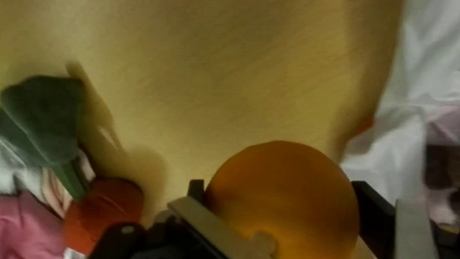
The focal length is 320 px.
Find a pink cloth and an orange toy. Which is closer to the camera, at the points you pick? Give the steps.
Pink cloth: pixel (1, 232), depth ≈ 30.9 cm
Orange toy: pixel (280, 193), depth ≈ 12.8 cm
Compare the depths: 12.8 < 30.9
Closer to the camera: orange toy
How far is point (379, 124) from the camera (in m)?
0.23
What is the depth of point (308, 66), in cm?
24.8
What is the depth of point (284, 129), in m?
0.28
